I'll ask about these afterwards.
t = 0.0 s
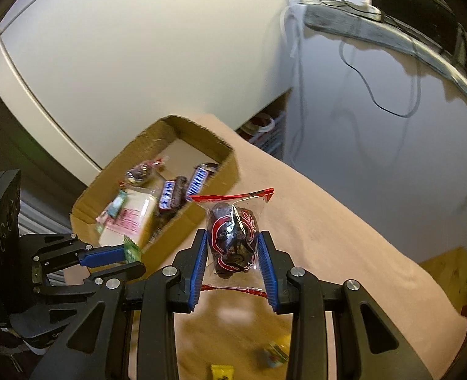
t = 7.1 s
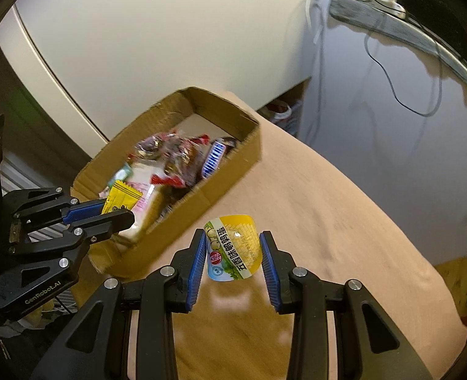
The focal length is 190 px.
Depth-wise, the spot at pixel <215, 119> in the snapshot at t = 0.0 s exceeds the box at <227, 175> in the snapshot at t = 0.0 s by 132mm.
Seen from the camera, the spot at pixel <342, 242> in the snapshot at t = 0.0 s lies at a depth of 212mm.
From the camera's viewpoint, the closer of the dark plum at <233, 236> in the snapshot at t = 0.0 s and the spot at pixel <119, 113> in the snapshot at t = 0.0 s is the dark plum at <233, 236> in the snapshot at t = 0.0 s.
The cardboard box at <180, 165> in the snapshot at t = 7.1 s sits 198mm from the camera.
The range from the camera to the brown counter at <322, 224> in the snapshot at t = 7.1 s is 202mm.
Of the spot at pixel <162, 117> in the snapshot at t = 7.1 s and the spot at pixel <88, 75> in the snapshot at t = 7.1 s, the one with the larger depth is the spot at pixel <162, 117> in the snapshot at t = 7.1 s.
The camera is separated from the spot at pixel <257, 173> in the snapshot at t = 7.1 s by 247mm.
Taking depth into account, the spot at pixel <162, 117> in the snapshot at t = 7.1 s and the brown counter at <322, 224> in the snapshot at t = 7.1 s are 286mm apart.
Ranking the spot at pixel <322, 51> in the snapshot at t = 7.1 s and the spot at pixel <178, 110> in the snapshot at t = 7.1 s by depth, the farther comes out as the spot at pixel <322, 51> in the snapshot at t = 7.1 s.
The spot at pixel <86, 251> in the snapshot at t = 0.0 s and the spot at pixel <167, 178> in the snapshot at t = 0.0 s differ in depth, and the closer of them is the spot at pixel <86, 251> in the snapshot at t = 0.0 s.
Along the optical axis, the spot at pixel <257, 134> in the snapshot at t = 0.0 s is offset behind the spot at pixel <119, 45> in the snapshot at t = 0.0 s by 489mm.
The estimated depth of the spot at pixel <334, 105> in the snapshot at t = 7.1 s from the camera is 555mm.
